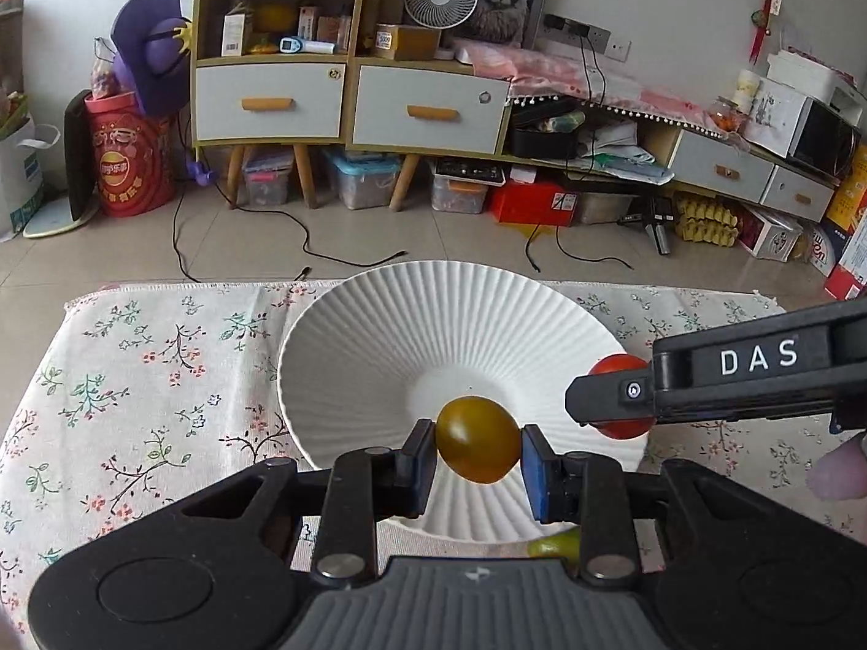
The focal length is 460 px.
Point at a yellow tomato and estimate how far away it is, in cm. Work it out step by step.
Pixel: (478, 438)
Opposite edges: (444, 406), (510, 469)
Apparent size = √((510 - 444)² + (469 - 406)²) = 91 px
Physical size ≈ 2.9 cm
Distance = focal length · physical size / apparent size = 460 · 2.9 / 91 = 14.7 cm
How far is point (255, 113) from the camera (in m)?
0.865
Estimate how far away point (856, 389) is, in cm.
6.8
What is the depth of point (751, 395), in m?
0.086
